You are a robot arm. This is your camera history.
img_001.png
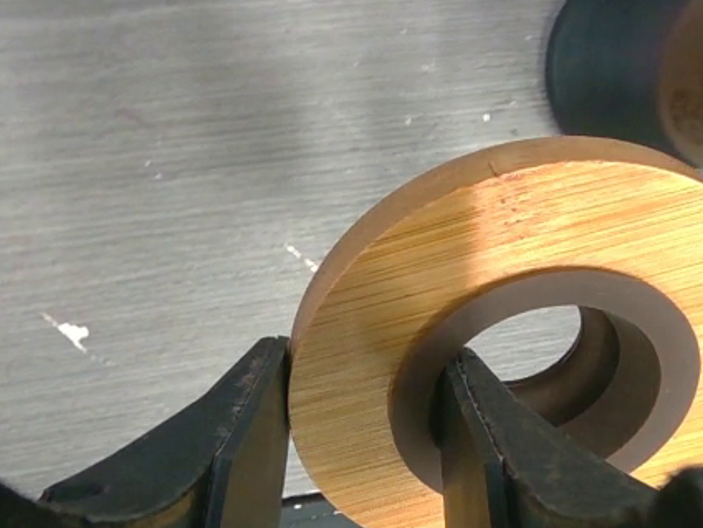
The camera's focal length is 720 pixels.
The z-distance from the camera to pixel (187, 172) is 11.5 inches.
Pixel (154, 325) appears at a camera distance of 12.1 inches.
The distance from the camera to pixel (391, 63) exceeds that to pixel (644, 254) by 6.7 inches.
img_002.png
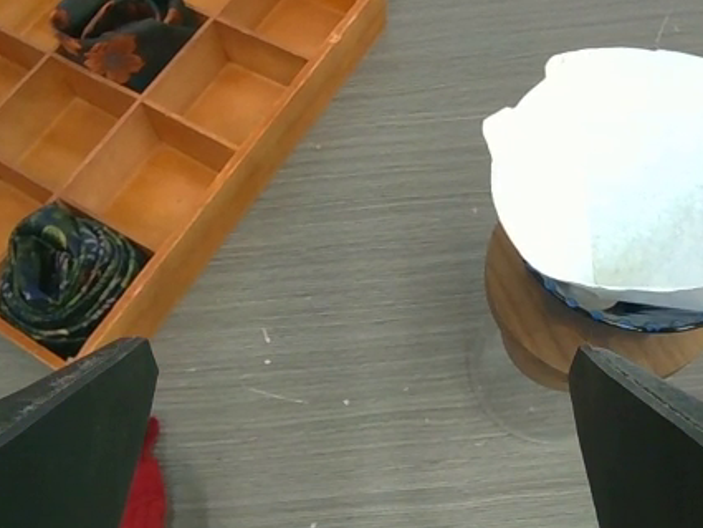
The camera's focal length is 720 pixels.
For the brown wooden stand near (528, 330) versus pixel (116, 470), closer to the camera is pixel (116, 470).
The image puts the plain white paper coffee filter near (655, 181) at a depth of 10.9 inches.
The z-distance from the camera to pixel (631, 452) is 4.5 inches.
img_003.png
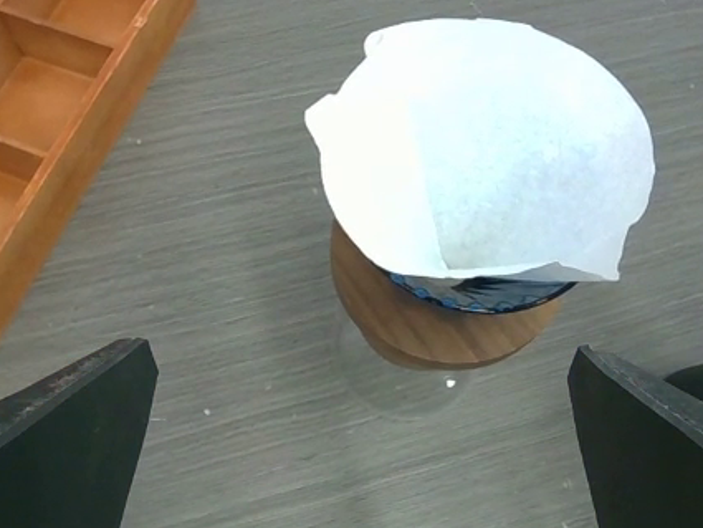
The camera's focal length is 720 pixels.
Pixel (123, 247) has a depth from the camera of 17.5 inches.
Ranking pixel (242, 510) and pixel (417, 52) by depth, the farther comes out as pixel (242, 510).
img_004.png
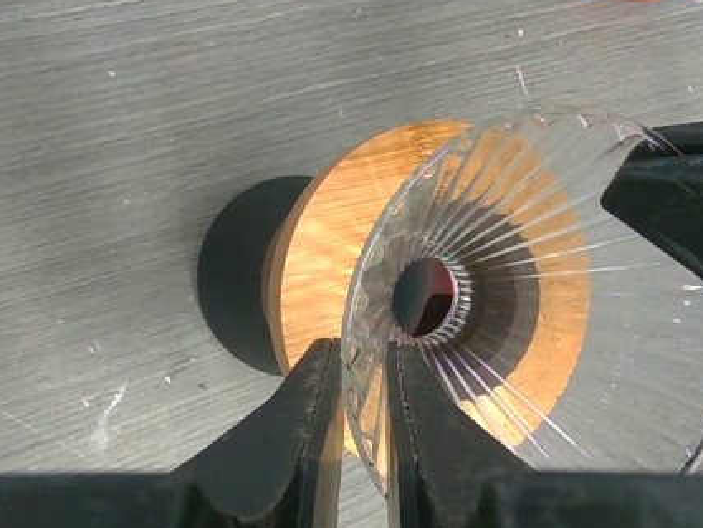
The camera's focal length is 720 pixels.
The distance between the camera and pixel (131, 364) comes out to 12.1 inches.
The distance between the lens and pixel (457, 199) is 7.2 inches.
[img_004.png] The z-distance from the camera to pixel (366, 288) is 6.9 inches.
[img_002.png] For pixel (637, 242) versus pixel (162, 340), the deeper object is pixel (162, 340).
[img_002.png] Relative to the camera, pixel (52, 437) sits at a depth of 4.1 inches.
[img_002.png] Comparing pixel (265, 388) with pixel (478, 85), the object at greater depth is pixel (478, 85).
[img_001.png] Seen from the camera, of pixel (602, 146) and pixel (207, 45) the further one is pixel (207, 45).
